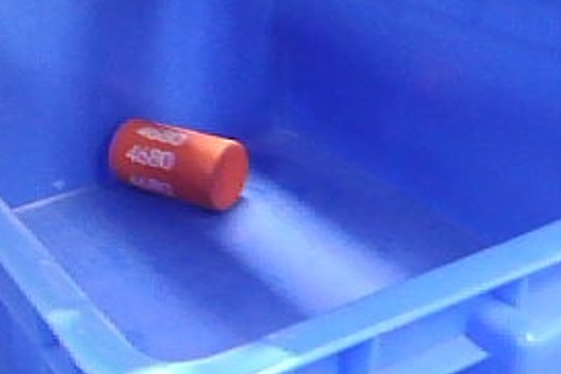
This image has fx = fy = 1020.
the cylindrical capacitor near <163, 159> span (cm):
9.2
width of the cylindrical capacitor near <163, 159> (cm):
4.4
